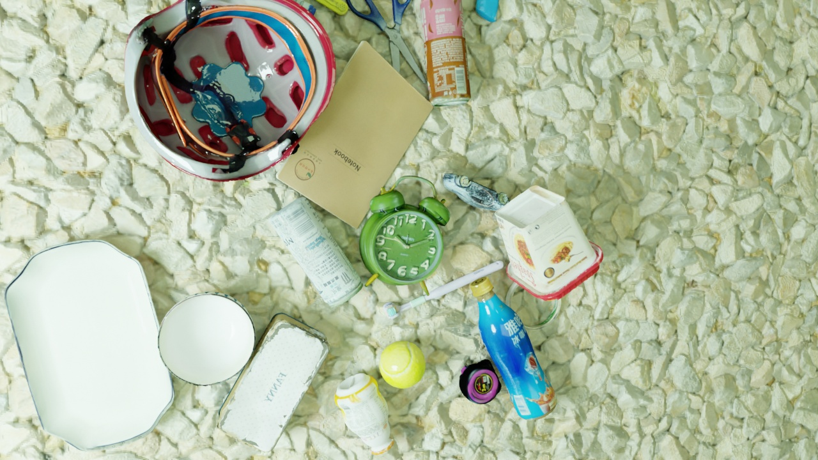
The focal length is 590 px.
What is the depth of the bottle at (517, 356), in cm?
85.4
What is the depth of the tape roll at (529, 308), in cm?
88.5
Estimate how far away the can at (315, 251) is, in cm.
78.3
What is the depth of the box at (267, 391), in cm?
78.3
